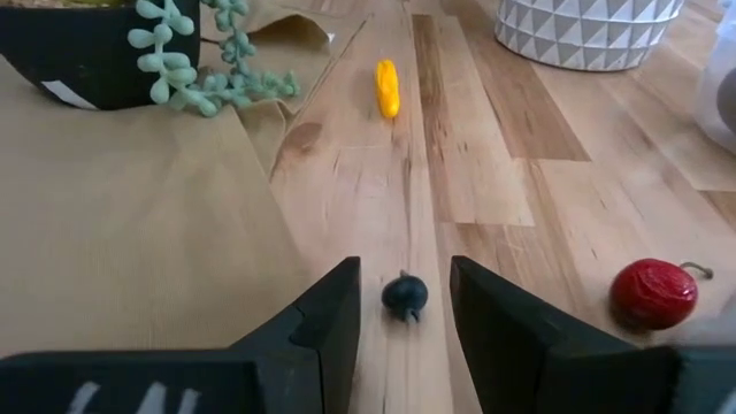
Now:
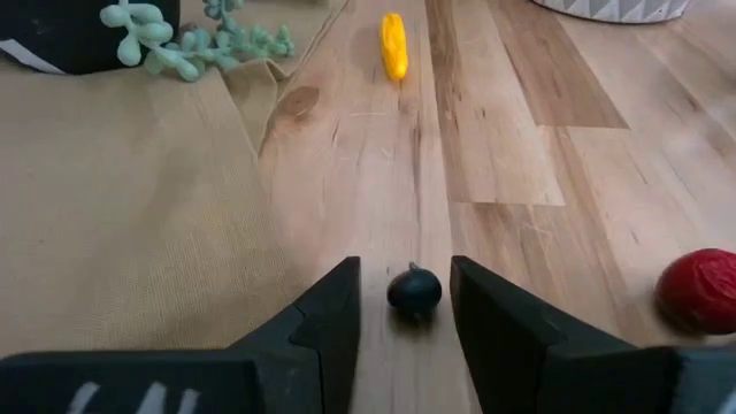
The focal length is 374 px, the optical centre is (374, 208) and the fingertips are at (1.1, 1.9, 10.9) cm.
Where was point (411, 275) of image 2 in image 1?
[402, 280]
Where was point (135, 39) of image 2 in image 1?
[165, 81]
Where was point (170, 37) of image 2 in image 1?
[194, 79]
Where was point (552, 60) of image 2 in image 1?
[526, 102]
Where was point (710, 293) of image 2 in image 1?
[645, 293]
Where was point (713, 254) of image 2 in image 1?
[649, 262]
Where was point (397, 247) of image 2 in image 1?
[389, 259]
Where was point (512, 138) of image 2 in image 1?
[490, 169]
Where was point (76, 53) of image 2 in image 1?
[110, 92]
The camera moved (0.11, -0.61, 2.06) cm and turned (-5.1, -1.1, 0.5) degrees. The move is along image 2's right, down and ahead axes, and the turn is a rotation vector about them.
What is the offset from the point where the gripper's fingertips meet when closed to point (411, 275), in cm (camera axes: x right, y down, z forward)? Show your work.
Match in image 1: (402, 280)
Lens distortion: small
With the camera's turn undone = (402, 280) rotated by (5.1, 1.1, -0.5) degrees = (409, 246)
Shift in y = 246 - 275 = -29 px
Pixels from centre = 246 - 208 = 38 px
Depth = (focal length * move down - pixels from centre * move ahead) / shift = (374 * (-0.61) - 38 * 2.06) / (-29) = (-228.14 - 78.28) / (-29) = -306.42 / (-29) = 10.6 cm
Right of the camera = (x - centre x) * depth / focal length = (411 - 374) * 10.6 / 374 = 1.0 cm
Down from the camera = (y - centre y) * depth / focal length = (275 - 208) * 10.6 / 374 = 1.9 cm
Offset = (right, down, depth) - fingertips = (1.0, 1.9, 10.6) - (1.1, 1.9, 10.9) = (-0.1, 0.0, -0.3) cm
Between the fingers? yes
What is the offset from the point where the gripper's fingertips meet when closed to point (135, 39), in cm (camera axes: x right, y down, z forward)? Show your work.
Match in image 1: (165, 81)
Lens distortion: small
With the camera's turn undone = (165, 81) rotated by (5.1, 1.1, -0.5) degrees = (166, 46)
Shift in x = 166 - 135 = 31 px
Pixels from centre = 166 - 374 = -208 px
Depth = (focal length * move right - pixels from centre * move ahead) / shift = (374 * 0.11 - (-208) * 2.06) / 31 = (41.14 - (-428.48)) / 31 = 469.62 / 31 = 15.1 cm
Right of the camera ~ -9.8 cm
Down from the camera ~ -6.9 cm
Offset = (right, down, depth) - fingertips = (-9.8, -6.9, 15.1) - (1.1, 1.9, 10.9) = (-10.9, -8.8, 4.2) cm
Between the fingers? no
